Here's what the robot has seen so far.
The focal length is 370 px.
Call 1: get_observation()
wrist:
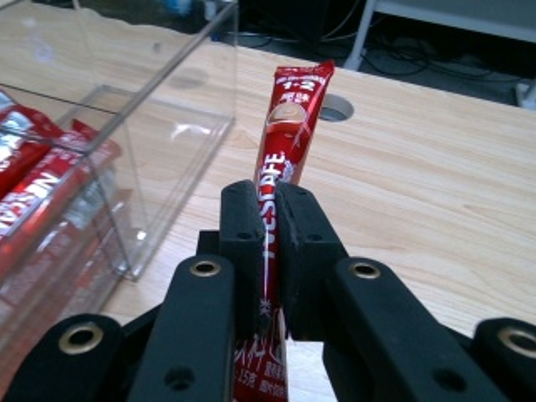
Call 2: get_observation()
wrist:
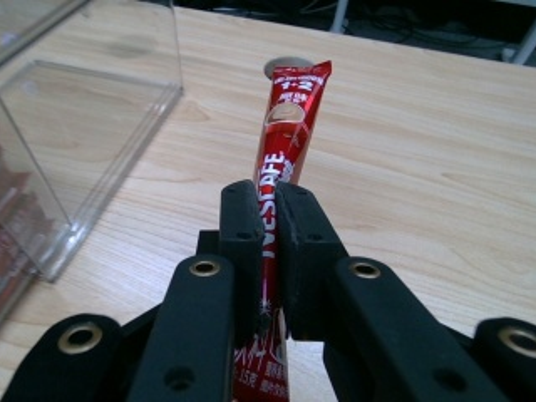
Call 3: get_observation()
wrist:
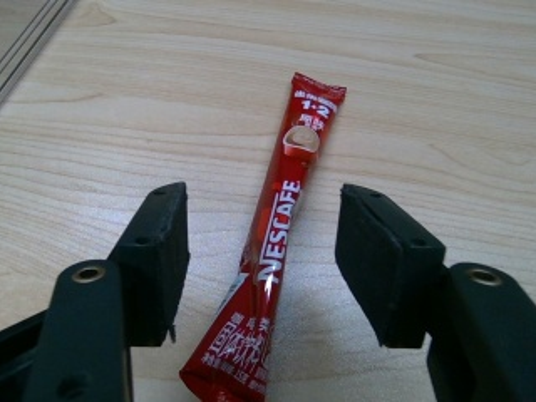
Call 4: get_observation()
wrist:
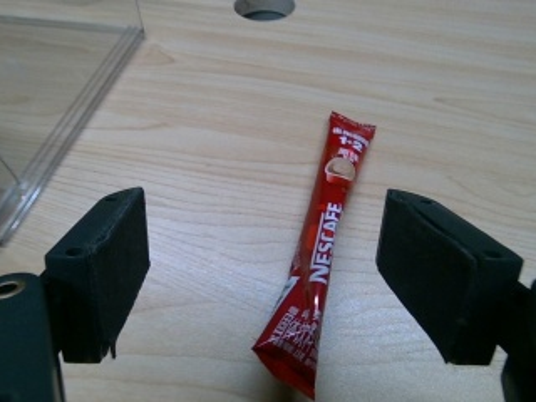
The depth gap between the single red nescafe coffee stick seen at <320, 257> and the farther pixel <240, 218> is three centimetres.
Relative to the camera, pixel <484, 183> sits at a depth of twenty centimetres.
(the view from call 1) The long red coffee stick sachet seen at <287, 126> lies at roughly thirteen centimetres from the camera.
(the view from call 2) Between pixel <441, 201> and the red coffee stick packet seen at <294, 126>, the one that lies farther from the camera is pixel <441, 201>.
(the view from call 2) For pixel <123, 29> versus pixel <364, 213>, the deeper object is pixel <364, 213>.
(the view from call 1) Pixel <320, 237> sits eight centimetres from the camera.
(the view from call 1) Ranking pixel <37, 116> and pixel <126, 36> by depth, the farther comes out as pixel <126, 36>.
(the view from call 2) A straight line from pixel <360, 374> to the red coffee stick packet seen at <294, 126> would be eight centimetres long.
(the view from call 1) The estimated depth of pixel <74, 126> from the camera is seventeen centimetres.
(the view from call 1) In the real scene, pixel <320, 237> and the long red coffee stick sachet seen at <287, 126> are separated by six centimetres, point to point.
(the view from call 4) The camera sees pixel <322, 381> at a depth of fourteen centimetres.
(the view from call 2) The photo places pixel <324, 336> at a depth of eight centimetres.
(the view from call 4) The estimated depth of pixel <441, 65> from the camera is twenty-five centimetres.
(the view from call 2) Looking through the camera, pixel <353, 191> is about twenty-four centimetres away.
